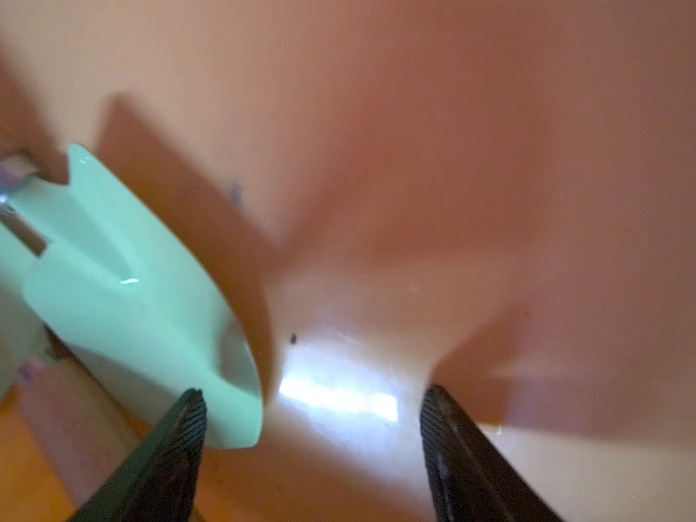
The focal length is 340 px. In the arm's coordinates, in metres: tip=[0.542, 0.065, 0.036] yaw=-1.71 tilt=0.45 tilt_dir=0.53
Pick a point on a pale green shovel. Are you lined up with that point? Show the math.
Pale green shovel: pixel (134, 296)
Where the gripper would land: (323, 392)
Gap right in the picture ≈ -0.065 m
Gap up in the picture ≈ 0.022 m
Picture right, in the arm's axes = (cos(yaw), sin(yaw)) = (cos(-1.71), sin(-1.71)) = (-0.139, -0.990)
Picture up, in the arm's axes = (-sin(yaw), cos(yaw)) = (0.990, -0.139)
Move = gap right × picture right + gap up × picture up = -0.065 × (-0.139, -0.990) + 0.022 × (0.990, -0.139) = (0.031, 0.061) m
Target = tip + move = (0.542, 0.065) + (0.031, 0.061) = (0.573, 0.126) m
Distance to move = √(0.031² + 0.061²) = 0.068 m
Lined up (within 0.02 m)? 0.068 ≥ 0.02, so no
